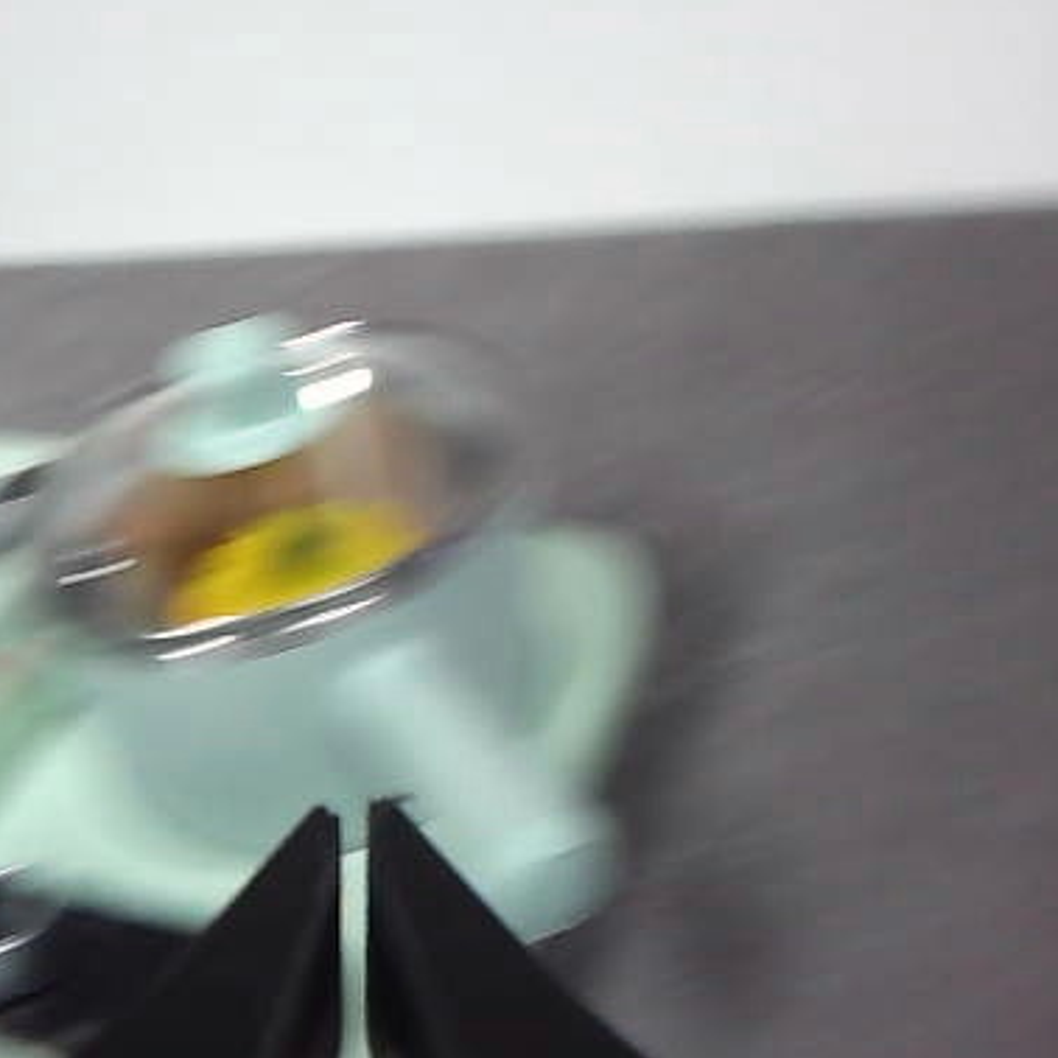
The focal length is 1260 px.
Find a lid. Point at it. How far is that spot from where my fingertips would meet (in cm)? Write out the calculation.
Where the fingertips would meet: pixel (357, 847), depth ≈ 12.3 cm
Lid: pixel (298, 471), depth ≈ 37.0 cm
Ahead = object depth − fingertip depth = 37.0 − 12.3 = 24.7 cm
Right of the fingertips ≈ -1.5 cm
Down from the fingertips ≈ -5.1 cm
Distance = √(ahead² + right² + down²) = √(24.7² + (-1.5)² + (-5.1)²) = 25.3 cm
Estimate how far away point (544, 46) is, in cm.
74.6
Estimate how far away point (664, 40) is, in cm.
71.9
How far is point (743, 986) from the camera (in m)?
0.367
